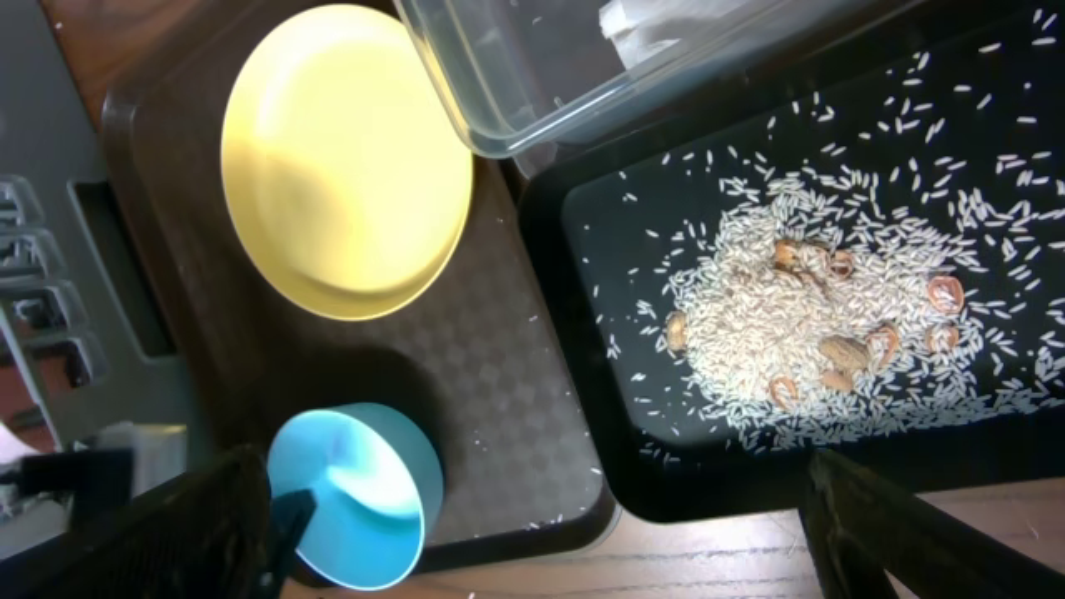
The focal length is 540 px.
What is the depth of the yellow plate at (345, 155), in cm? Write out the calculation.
Physical size ≈ 18.4 cm
Edge pixels: (270, 33), (409, 302)
Size in pixels = √((409 − 270)² + (302 − 33)²) = 303 px
Depth = focal length × physical size / size in pixels = 540 × 18.4 / 303 = 32.8 cm
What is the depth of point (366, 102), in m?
0.33
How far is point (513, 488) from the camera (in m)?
0.34
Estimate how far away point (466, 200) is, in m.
0.30
